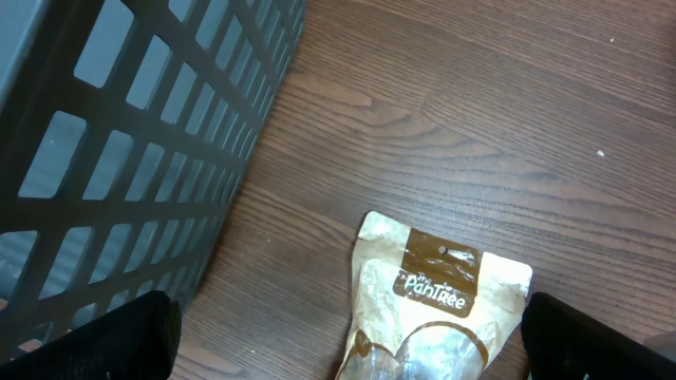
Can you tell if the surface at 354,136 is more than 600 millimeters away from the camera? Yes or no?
No
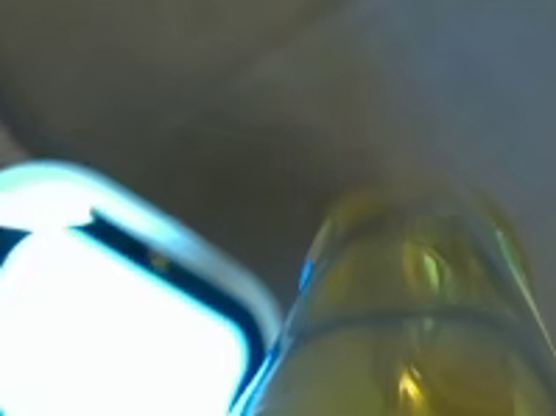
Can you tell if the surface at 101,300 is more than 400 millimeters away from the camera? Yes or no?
No
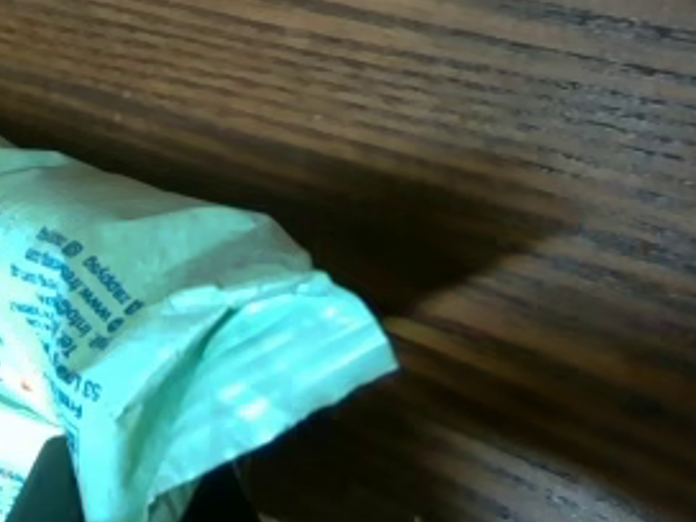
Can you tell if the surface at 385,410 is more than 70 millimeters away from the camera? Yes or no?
Yes
